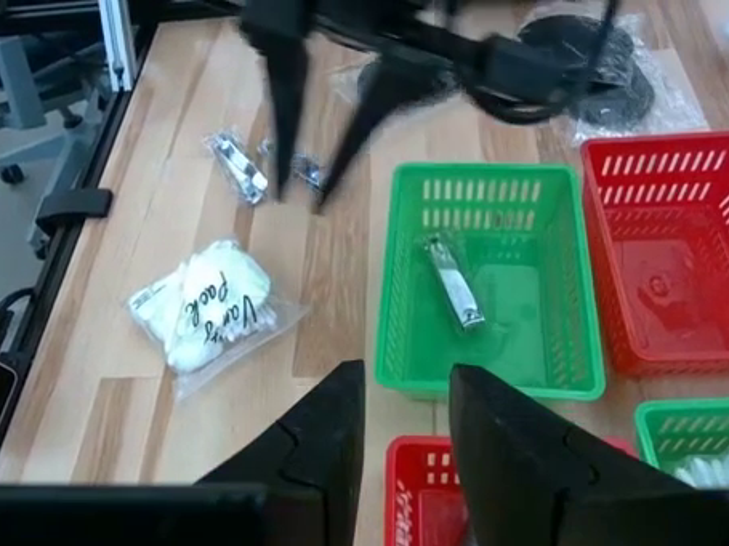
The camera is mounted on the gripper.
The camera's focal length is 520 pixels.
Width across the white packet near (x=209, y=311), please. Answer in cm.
about 8.0 centimeters
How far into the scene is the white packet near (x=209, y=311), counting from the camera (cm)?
about 33.6 centimeters
